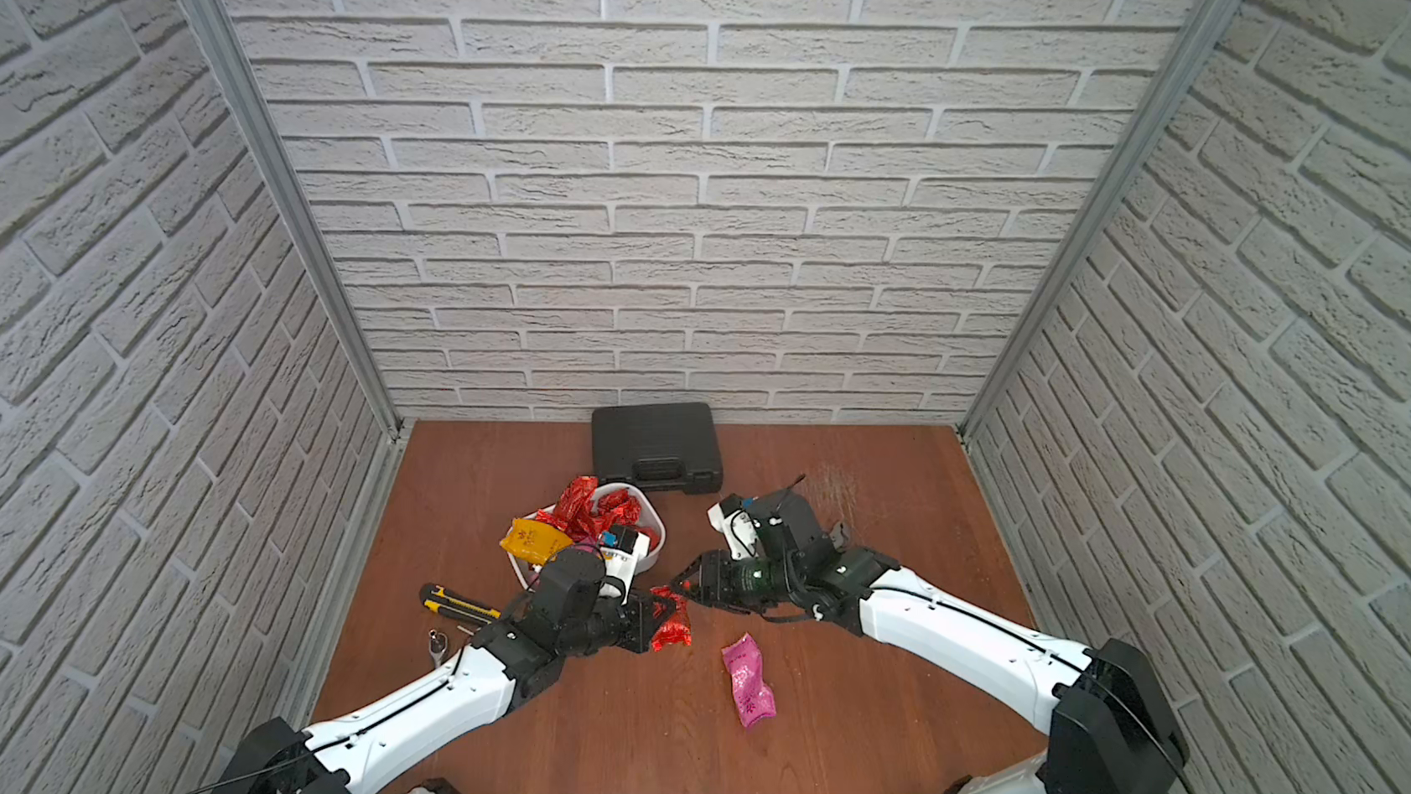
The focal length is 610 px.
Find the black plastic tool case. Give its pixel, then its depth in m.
(640, 446), 1.177 m
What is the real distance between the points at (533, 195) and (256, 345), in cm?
44.9
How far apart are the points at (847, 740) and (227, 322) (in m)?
0.998
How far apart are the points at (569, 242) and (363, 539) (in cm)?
63.0
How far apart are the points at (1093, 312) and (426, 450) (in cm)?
117.2
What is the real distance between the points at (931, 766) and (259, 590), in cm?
96.6
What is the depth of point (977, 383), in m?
1.186
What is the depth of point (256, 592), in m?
0.847
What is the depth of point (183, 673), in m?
0.715
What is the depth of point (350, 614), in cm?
97.4
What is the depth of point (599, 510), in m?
1.043
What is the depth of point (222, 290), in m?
0.770
